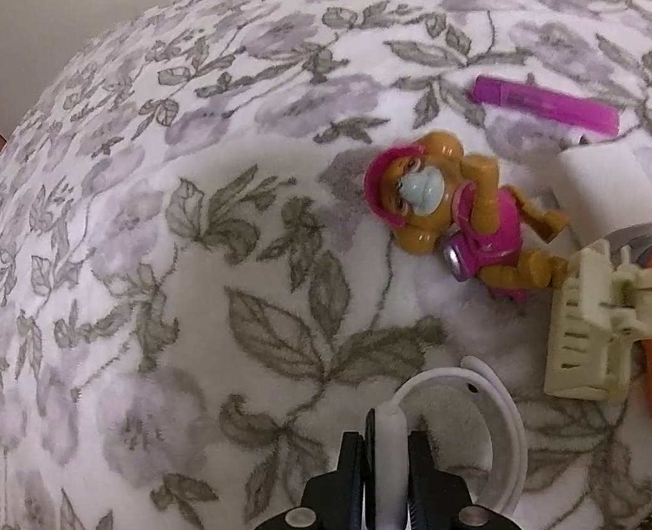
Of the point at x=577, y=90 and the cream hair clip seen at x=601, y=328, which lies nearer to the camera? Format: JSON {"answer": "cream hair clip seen at x=601, y=328"}
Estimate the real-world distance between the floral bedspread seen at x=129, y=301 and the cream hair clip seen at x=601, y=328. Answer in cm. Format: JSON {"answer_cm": 20.9}
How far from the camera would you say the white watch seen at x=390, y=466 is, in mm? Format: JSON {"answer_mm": 89}
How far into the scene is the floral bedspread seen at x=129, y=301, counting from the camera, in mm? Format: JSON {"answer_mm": 190}
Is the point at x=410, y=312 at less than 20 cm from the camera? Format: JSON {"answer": true}
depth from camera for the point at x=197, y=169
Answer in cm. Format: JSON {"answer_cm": 21.8}
